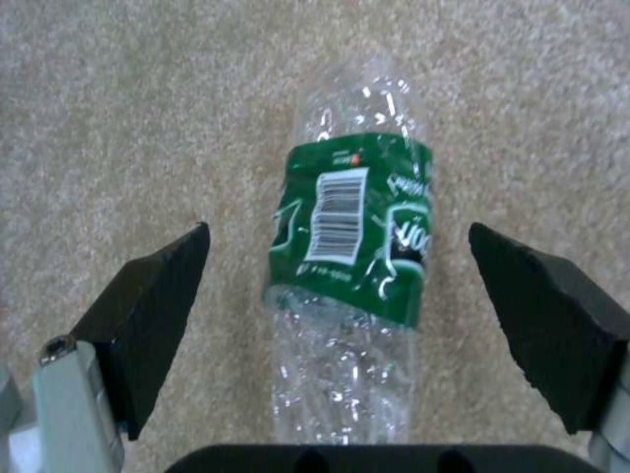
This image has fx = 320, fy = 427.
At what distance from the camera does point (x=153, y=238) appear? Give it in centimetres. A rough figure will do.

21

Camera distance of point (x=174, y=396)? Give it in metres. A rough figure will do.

0.19

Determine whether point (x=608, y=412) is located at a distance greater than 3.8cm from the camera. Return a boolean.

True

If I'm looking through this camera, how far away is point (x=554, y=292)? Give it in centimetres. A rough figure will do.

8

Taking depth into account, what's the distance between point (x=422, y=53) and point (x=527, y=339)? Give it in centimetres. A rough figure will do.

13

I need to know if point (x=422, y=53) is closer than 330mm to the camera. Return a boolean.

True

